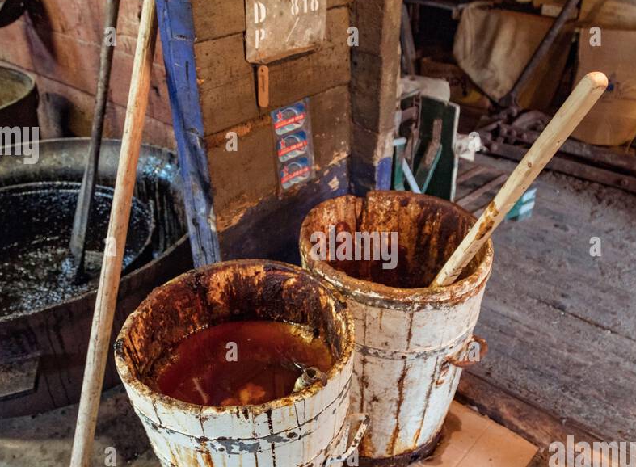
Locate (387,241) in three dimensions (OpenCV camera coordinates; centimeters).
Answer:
(35, 4, 291)

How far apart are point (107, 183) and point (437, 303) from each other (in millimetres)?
2684

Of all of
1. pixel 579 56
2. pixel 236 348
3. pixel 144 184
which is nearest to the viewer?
pixel 236 348

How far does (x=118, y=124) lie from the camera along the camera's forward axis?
4583mm

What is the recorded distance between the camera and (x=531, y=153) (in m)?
2.07

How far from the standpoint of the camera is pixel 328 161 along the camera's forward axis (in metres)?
3.33

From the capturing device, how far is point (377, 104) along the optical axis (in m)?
3.21

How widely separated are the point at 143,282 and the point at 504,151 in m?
4.71

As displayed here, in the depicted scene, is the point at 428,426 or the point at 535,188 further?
the point at 535,188

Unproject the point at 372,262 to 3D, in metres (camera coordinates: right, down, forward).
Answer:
(0.28, 0.15, 2.94)

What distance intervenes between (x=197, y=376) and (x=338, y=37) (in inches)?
73.5

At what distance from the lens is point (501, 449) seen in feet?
9.37

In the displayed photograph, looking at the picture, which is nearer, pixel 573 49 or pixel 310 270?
pixel 310 270

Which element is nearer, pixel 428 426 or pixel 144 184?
pixel 428 426

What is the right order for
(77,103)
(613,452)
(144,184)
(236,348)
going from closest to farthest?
(236,348)
(613,452)
(144,184)
(77,103)

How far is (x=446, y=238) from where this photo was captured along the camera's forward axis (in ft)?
9.14

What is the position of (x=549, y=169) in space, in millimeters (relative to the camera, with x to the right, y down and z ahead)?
(2559, -702, 6399)

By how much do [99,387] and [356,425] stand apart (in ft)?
3.35

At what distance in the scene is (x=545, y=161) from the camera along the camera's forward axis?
206cm

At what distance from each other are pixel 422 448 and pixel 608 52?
5.44 meters

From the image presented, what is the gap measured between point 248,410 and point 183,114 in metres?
1.39

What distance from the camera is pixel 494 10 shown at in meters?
7.78

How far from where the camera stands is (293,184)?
10.2 ft
